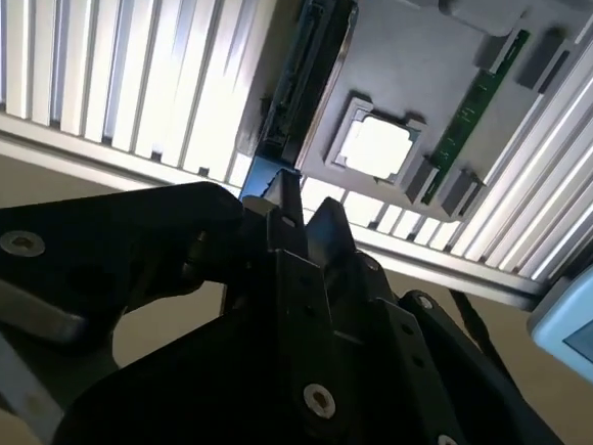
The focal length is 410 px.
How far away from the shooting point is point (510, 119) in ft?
1.029

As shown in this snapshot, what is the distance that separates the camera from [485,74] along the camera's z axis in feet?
0.949

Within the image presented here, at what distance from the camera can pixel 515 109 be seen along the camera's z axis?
1.016 ft

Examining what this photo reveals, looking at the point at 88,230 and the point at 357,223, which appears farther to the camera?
the point at 357,223

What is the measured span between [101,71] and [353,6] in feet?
0.745

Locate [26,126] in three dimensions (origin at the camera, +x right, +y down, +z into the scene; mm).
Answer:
(-215, -76, 315)

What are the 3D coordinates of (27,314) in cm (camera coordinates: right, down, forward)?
(-4.3, 1.5, 6.3)

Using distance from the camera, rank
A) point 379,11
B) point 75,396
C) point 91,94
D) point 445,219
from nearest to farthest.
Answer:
point 75,396
point 379,11
point 91,94
point 445,219

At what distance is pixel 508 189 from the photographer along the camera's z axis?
13.91 inches

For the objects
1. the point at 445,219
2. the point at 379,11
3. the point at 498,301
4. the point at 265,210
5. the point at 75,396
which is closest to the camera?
the point at 75,396

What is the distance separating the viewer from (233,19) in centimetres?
27.9

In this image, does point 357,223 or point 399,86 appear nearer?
point 399,86

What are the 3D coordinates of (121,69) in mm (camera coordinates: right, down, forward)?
(-130, -114, 296)

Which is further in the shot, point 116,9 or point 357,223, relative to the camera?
point 357,223

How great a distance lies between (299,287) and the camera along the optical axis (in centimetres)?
9.0

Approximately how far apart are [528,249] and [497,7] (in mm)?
295

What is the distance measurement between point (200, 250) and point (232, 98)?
9.12 inches

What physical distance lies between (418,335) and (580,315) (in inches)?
14.92

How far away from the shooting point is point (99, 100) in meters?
0.308

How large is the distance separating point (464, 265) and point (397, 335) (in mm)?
337

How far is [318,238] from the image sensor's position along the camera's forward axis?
0.139 meters

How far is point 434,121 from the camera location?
31.2cm

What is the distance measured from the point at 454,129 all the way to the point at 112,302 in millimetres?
299
